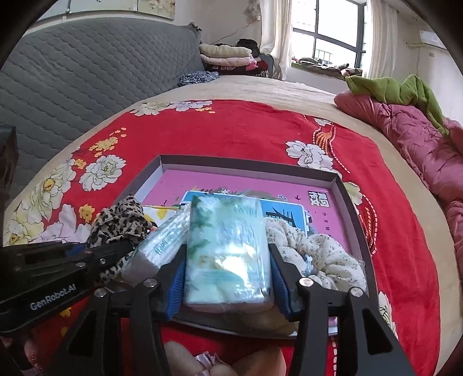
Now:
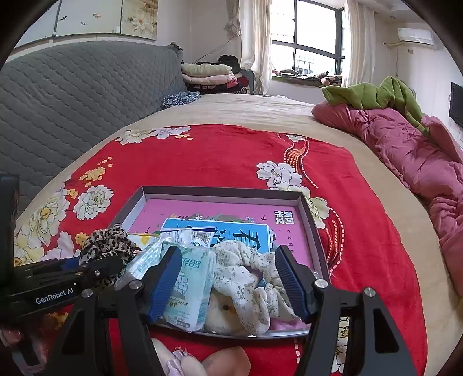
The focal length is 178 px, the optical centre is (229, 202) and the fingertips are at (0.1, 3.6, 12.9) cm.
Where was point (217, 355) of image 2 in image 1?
[251, 358]
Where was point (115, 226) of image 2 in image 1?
[128, 200]
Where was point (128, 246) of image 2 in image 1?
[143, 227]
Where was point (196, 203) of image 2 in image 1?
[222, 176]
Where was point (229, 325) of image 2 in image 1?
[269, 322]
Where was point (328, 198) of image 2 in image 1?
[360, 185]
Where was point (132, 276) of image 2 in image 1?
[147, 259]
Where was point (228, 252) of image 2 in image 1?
[274, 230]
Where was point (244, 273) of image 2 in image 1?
[298, 257]
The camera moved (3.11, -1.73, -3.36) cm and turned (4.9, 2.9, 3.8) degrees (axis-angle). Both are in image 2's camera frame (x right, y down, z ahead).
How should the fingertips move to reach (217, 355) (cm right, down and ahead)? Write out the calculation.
Match in image 1: (251, 358)
Lens distortion: too large to triangulate
Depth by eye ≈ 11.3 cm
Right of the camera ≈ -1.1 cm
Down from the camera ≈ 13.4 cm
Offset = (right, down, depth) − fingertips = (-1.1, 13.4, 11.3) − (0.1, 3.6, 12.9) = (-1.2, 9.8, -1.6) cm
Between the fingers? no
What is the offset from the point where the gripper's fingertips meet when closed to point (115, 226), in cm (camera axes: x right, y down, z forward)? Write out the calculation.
Match in image 1: (128, 200)
Lens distortion: too large to triangulate
Depth by eye ≈ 20.1 cm
Right of the camera ≈ -15.3 cm
Down from the camera ≈ 3.3 cm
Offset = (right, down, depth) − fingertips = (-15.3, 3.3, 20.1) − (0.1, 3.6, 12.9) = (-15.4, -0.3, 7.2) cm
Between the fingers? no
